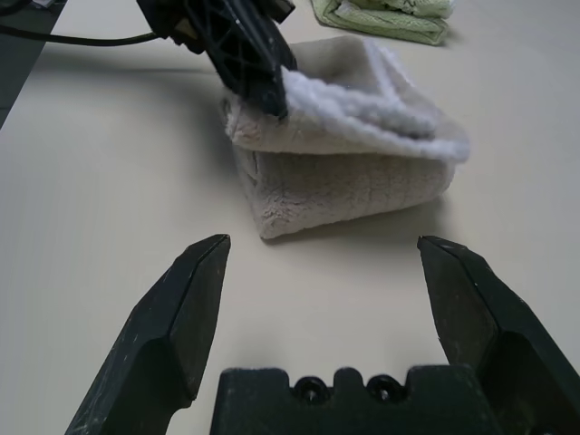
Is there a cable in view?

Yes, a black cable runs in from the left edge near the top.

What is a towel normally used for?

It is normally used for drying things or wiping up water.

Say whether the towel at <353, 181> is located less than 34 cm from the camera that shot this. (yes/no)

yes

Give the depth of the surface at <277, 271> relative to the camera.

19.8 cm

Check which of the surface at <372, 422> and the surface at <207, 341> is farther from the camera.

the surface at <207, 341>

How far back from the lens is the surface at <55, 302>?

16.6 cm

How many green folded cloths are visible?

Just one, partly visible.

